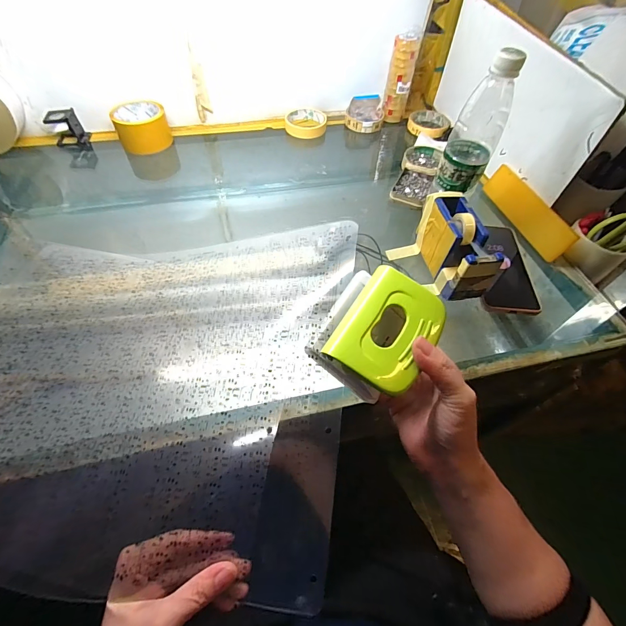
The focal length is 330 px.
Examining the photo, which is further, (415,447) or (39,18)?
(39,18)

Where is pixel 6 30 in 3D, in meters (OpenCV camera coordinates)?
(-0.499, -0.461, 0.545)

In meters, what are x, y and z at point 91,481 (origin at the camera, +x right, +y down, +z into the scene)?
(-0.183, 0.139, 0.276)

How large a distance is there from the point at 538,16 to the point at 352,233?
2.487ft

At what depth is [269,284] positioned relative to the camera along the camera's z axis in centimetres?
32.9

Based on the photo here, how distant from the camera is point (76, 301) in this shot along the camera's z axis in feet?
1.406

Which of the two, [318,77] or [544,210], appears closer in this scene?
[544,210]

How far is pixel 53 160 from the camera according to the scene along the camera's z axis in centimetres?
70.1

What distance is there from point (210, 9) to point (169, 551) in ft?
2.858

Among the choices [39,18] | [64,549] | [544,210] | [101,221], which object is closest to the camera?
[64,549]

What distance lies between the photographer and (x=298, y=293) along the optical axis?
1.015 feet

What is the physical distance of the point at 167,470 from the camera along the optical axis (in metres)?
0.266

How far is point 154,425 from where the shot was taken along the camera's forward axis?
286 mm

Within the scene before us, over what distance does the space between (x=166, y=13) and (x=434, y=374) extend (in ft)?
2.712

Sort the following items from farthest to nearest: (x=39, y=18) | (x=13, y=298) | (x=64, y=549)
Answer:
1. (x=39, y=18)
2. (x=13, y=298)
3. (x=64, y=549)

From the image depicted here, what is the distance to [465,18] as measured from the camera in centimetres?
63.1

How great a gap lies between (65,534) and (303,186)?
81.2 cm

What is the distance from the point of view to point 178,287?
397 millimetres

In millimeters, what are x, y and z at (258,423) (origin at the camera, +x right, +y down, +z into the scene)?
(-44, 89, 271)

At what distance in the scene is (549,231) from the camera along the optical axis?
19.83 inches

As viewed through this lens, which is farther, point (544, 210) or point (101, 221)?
point (101, 221)

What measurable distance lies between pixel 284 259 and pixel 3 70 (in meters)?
0.649

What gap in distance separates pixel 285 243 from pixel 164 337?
0.531 feet
